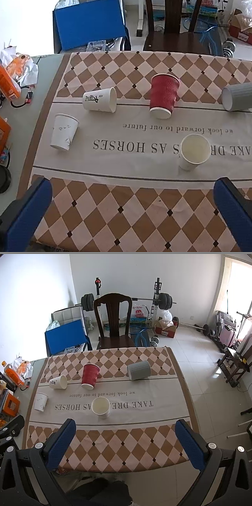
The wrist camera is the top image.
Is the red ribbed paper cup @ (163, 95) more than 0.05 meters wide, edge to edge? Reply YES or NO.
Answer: YES
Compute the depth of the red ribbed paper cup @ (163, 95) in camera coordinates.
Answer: 0.53 meters
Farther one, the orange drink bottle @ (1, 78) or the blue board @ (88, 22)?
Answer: The blue board
